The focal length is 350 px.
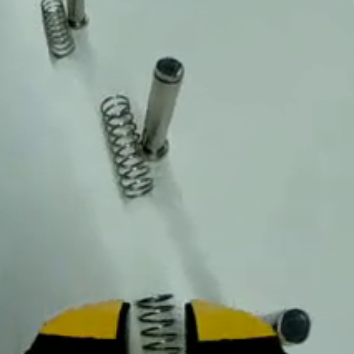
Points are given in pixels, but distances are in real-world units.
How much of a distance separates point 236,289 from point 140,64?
0.454ft

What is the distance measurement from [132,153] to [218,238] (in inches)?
2.29

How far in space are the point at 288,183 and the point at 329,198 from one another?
0.027m

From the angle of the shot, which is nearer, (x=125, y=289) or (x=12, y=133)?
(x=125, y=289)

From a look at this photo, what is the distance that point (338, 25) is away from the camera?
0.886 ft

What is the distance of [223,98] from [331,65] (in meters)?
0.105

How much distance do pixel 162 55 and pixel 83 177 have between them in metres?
0.096

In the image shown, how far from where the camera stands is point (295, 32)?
0.249 meters

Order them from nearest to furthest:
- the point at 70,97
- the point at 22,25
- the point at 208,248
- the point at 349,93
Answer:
the point at 208,248, the point at 70,97, the point at 22,25, the point at 349,93

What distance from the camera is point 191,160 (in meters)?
0.177

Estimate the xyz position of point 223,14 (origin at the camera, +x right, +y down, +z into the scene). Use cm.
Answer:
(3.6, -12.2, 24.1)

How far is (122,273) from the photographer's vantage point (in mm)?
145

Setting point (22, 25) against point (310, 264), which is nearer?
point (310, 264)

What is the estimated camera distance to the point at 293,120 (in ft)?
0.666

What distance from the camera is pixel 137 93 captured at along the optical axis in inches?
7.49

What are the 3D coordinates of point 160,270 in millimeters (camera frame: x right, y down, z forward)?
(-7, 41, 149)

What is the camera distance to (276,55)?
22.9 centimetres

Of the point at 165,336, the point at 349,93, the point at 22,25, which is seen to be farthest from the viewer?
the point at 349,93

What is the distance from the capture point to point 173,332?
0.137 metres

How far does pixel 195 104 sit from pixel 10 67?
0.112m

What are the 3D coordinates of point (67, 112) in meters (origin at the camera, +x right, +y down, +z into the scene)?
(-0.058, -0.034, 0.176)

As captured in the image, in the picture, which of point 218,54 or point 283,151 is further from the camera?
point 218,54

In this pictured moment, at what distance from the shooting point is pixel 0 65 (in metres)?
0.183
